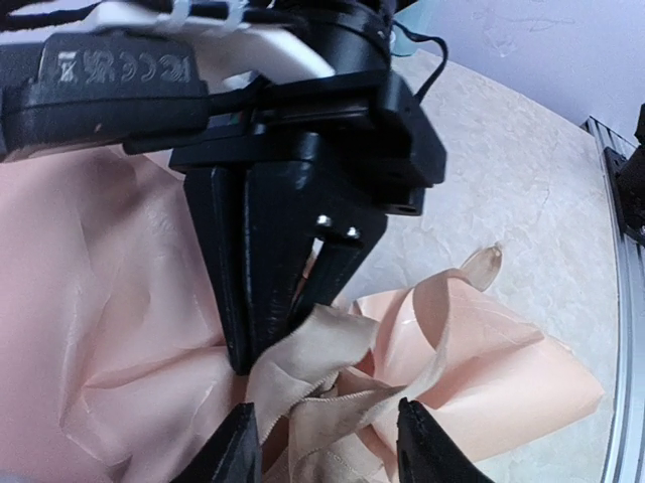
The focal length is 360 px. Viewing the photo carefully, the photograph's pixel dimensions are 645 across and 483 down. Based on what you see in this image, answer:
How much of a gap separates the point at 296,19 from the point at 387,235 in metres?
0.196

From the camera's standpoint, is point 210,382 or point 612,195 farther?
point 612,195

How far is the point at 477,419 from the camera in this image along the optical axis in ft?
0.402

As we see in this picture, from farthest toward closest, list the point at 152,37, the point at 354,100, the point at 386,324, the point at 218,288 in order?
the point at 386,324 → the point at 218,288 → the point at 354,100 → the point at 152,37

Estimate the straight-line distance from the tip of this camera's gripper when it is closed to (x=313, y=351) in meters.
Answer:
0.025

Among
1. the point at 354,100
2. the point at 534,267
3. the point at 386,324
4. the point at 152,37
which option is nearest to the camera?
the point at 152,37

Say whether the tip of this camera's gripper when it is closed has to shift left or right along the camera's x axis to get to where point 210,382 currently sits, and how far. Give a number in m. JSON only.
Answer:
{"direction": "left", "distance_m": 0.044}

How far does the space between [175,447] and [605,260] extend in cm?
38.7

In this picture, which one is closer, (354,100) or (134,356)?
(354,100)

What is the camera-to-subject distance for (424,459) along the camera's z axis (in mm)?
70

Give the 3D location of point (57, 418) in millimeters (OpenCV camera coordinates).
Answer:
(-92, 61, 88)

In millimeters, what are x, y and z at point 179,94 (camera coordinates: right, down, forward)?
(-31, -32, 68)

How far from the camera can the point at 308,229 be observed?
10.6 cm

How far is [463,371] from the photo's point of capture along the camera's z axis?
14.8cm

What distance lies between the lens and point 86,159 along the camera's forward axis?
122 mm

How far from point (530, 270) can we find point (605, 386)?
11.9cm

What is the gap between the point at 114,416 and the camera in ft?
0.336

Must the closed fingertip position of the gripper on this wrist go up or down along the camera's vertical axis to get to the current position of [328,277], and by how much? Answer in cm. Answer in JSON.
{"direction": "up", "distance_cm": 3.8}

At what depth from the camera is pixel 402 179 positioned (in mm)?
118

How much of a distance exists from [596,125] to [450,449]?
67.5cm

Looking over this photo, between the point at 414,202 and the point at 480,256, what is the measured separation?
15.4 cm

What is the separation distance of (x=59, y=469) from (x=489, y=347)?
19.6 centimetres

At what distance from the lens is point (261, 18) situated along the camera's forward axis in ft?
0.247

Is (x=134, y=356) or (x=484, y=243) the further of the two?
(x=484, y=243)

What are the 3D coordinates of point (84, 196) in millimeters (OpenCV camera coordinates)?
(-95, -18, 119)

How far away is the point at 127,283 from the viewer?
0.130m

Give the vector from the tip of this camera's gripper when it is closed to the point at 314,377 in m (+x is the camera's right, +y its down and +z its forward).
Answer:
(-0.004, -0.006, 0.019)
